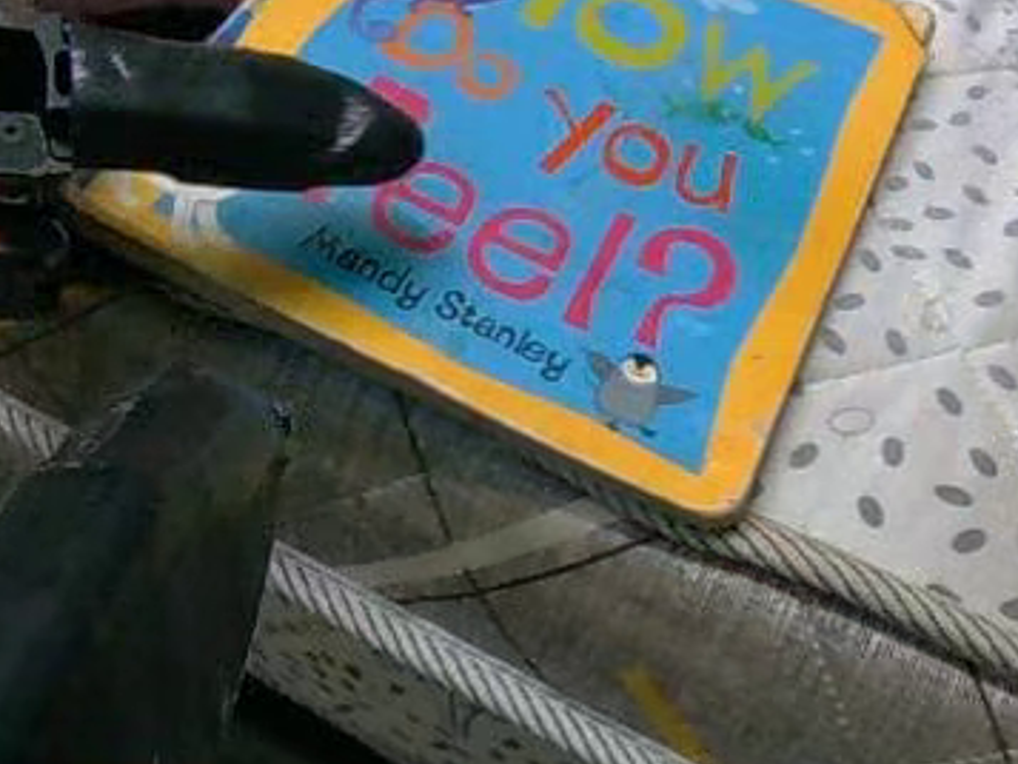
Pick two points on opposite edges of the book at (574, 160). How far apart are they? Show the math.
True size: about 16.8 cm
Edges: (240, 12), (832, 275)
Size in pixels = sqrt((832 - 240)^2 + (275 - 12)^2) = 648 px
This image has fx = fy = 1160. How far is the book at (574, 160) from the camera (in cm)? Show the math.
Depth = focal length * true size / size in pixels = 1160 * 16.8 / 648 = 30.1 cm
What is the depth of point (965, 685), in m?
0.24
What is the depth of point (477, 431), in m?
0.26
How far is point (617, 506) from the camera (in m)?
0.25
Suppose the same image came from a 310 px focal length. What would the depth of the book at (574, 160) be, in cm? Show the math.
Depth = focal length * true size / size in pixels = 310 * 16.8 / 648 = 8.0 cm
